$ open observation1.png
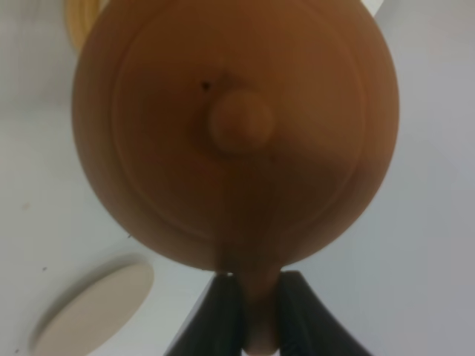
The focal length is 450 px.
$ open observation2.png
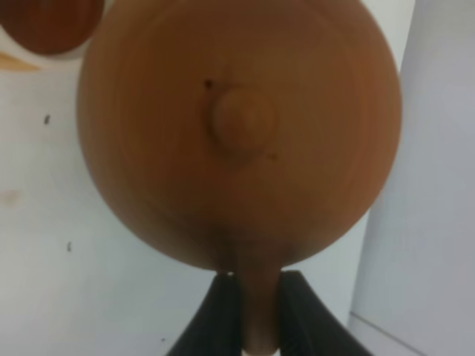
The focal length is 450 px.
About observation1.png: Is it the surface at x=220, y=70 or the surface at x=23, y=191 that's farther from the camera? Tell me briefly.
The more distant is the surface at x=23, y=191.
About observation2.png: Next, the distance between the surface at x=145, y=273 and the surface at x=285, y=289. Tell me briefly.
The distance is about 8.0 inches.
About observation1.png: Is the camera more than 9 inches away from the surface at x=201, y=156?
no
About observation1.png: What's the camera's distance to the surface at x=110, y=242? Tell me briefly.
Roughly 12.4 inches.
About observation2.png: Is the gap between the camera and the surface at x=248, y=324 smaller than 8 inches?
yes
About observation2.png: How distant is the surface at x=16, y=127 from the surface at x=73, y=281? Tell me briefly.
I'd say 3.7 inches.
